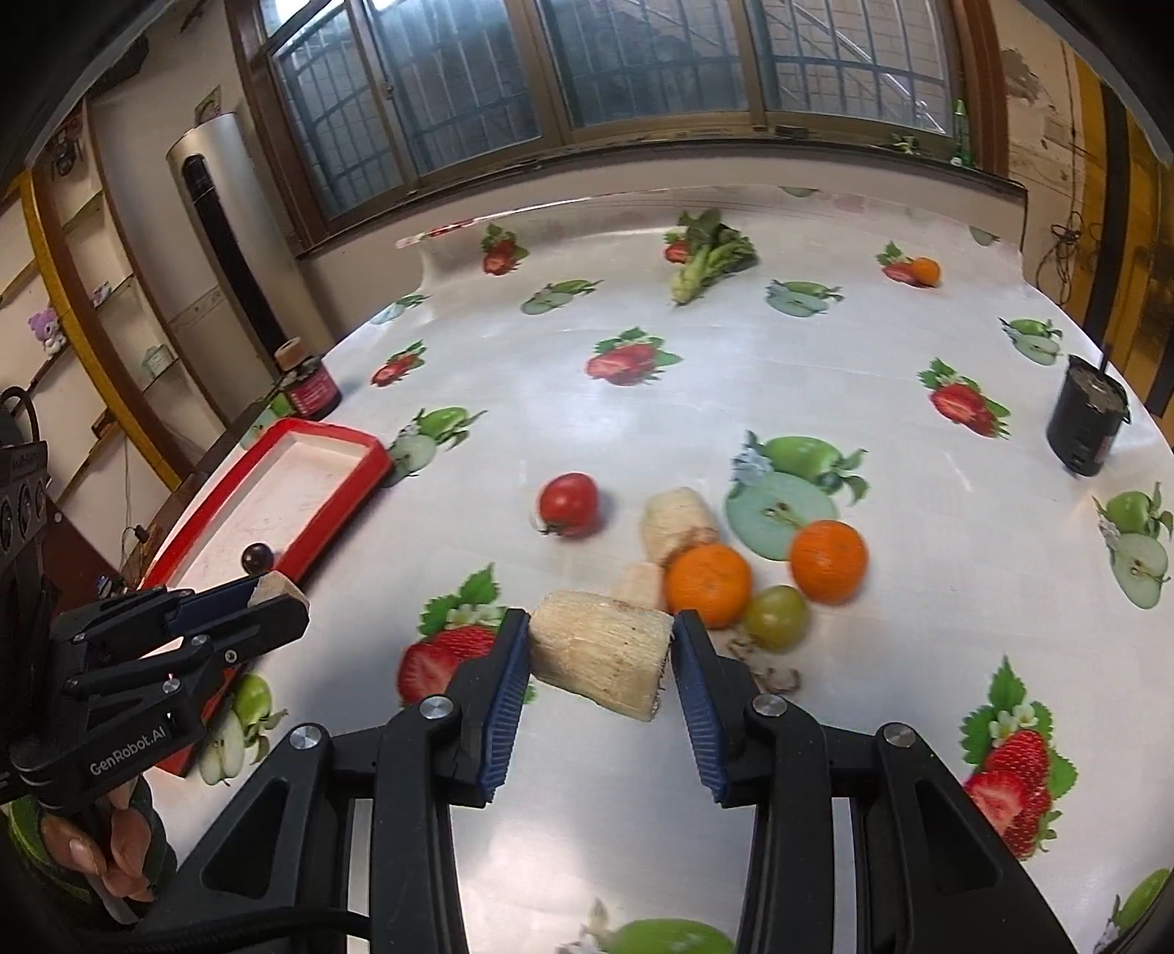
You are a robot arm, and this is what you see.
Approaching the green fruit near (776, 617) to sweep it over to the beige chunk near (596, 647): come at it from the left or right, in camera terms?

Right

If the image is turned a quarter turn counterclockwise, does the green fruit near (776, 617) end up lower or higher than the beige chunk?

Higher

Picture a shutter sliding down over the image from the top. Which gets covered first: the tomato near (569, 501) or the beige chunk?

The tomato

